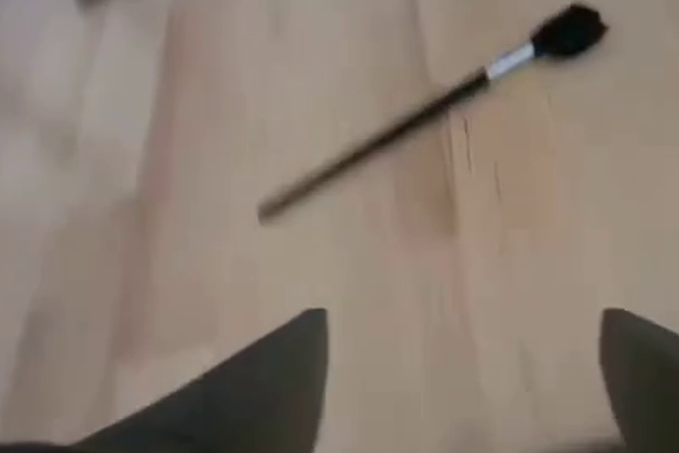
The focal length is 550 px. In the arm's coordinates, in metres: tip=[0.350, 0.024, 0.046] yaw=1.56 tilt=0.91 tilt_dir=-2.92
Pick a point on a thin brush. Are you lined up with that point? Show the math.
Thin brush: at (569, 33)
Going straight down, the gripper lands at: (512, 402)
Gap right in the image ≈ 0.035 m
Gap up in the image ≈ 0.138 m
Image right, in the arm's axes = (cos(yaw), sin(yaw)) = (cos(1.56), sin(1.56)) = (0.011, 1.000)
Image up, in the arm's axes = (-sin(yaw), cos(yaw)) = (-1.000, 0.011)
Move = gap right · image right + gap up · image up = 0.035 · (0.011, 1.000) + 0.138 · (-1.000, 0.011) = (-0.138, 0.037) m
New position = tip + move = (0.350, 0.024) + (-0.138, 0.037) = (0.212, 0.061) m
Length of the move = √((-0.138)² + 0.037²) = 0.143 m
Lined up (within 0.02 m)? 0.143 ≥ 0.02, so no
